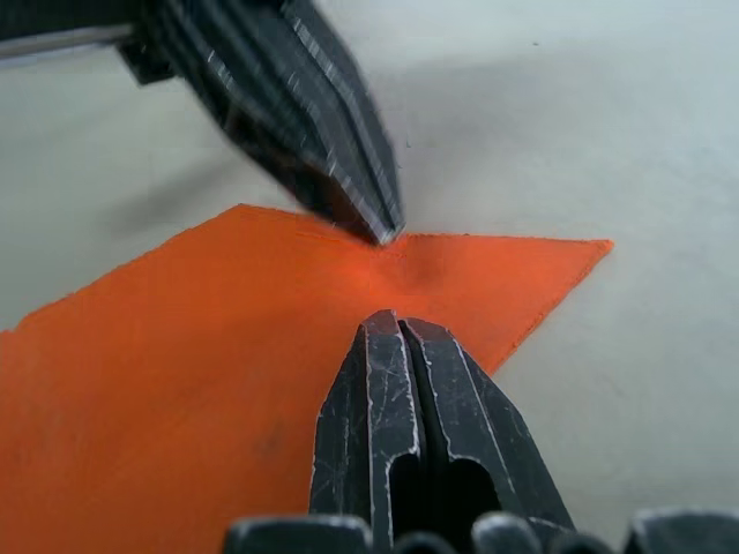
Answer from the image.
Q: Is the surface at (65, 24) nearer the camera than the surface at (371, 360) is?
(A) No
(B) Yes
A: (A)
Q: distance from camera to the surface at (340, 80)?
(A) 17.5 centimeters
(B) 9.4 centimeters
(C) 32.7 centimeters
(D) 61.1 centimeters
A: (B)
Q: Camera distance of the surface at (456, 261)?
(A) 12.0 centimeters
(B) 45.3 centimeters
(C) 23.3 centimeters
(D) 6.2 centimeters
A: (A)
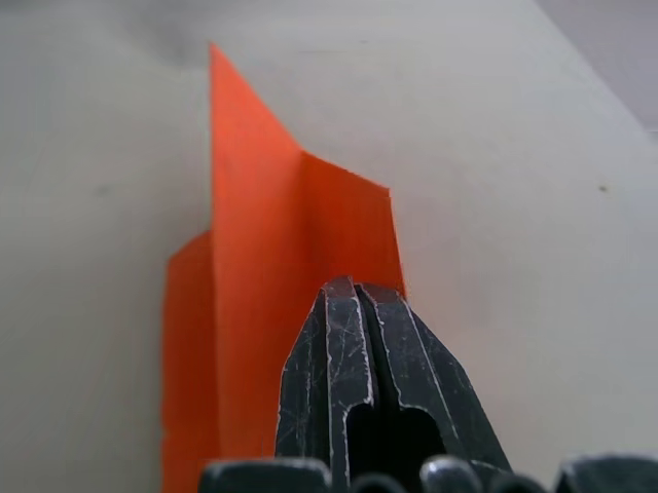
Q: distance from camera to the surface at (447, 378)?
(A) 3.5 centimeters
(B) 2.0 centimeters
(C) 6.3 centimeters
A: (C)
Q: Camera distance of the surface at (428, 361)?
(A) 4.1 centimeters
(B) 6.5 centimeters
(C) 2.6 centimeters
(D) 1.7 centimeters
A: (B)
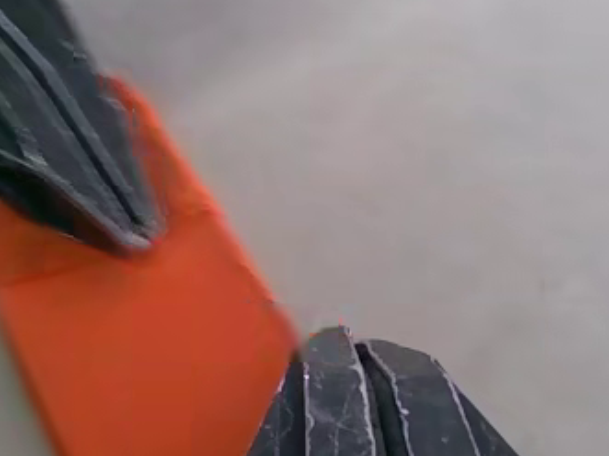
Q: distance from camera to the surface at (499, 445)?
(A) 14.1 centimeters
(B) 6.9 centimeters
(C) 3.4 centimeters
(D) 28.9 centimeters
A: (B)
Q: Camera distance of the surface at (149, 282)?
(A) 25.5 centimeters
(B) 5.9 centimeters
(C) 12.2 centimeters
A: (C)
